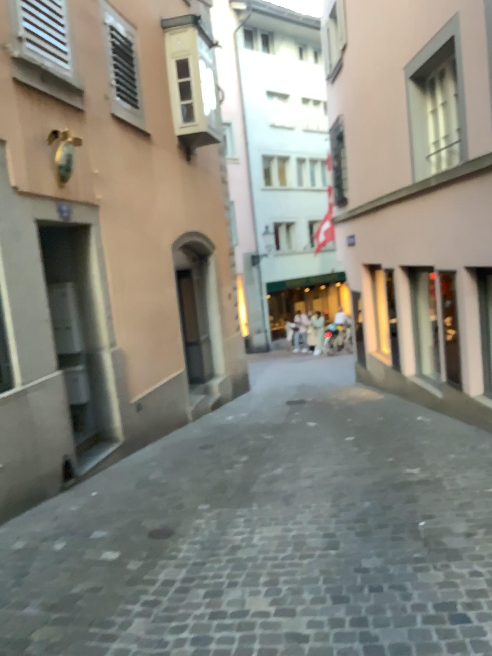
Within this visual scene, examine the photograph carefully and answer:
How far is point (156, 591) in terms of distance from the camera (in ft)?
9.51

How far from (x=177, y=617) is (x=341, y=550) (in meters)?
1.02

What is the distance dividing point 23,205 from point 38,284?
68 cm

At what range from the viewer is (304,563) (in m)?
3.04

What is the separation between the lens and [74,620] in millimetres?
2686

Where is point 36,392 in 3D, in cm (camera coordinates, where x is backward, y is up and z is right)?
(-465, -60, -176)

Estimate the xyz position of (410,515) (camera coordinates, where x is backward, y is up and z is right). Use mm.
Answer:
(-3615, -1270, 1080)

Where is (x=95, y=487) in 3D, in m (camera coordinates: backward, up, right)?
(-4.87, -1.46, -1.32)

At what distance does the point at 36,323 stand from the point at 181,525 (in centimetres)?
216

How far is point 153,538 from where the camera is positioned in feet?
11.9

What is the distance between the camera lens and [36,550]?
3.55m

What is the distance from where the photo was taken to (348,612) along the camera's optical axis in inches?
98.6

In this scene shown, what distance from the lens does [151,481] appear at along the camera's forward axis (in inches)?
194

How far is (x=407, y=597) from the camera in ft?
8.48

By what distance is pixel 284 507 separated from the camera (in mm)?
4000

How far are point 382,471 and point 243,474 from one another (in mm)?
1216
